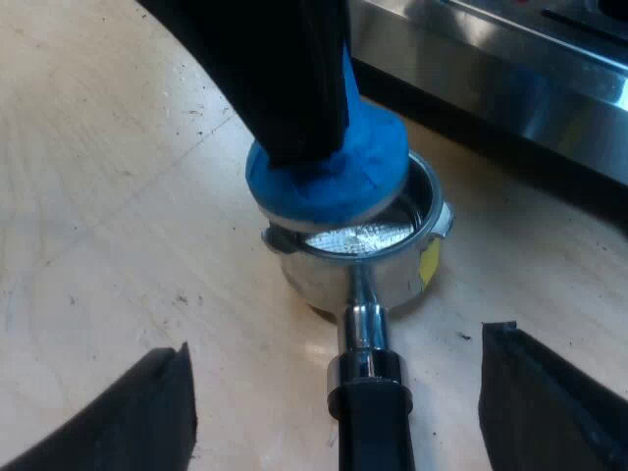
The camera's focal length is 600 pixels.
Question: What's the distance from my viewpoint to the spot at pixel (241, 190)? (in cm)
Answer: 26.0 centimeters

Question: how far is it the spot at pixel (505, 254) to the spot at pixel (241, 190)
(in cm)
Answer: 11.3 centimeters

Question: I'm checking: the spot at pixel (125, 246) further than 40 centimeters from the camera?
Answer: no

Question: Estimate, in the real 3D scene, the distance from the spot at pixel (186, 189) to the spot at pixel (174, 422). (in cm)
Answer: 17.0 centimeters

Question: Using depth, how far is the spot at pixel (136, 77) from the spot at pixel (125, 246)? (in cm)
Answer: 11.0 centimeters

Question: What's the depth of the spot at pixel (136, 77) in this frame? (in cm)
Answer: 30.9 centimeters

